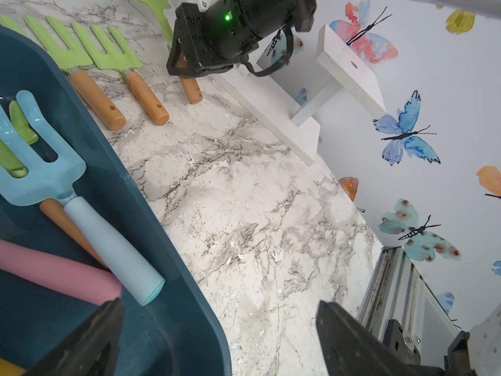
Q1. Please state the horizontal and vertical adjustment that aligns the gripper's axis with the blue fork seen at <29, 163>.
A1. 6.6 inches to the left, 0.5 inches up

Q2. What lateral offset separates the pink handle seen at <44, 270> from the gripper's fingertips?
A2. 5.3 inches to the left

Q3. What's the forward offset of the blue fork seen at <29, 163> from the fingertips along the tool axis?
A3. 4.8 inches

Q4. Forward gap along the gripper's pointing direction between gripper tips and the pink handle seen at <44, 270>?
A4. 2.5 inches

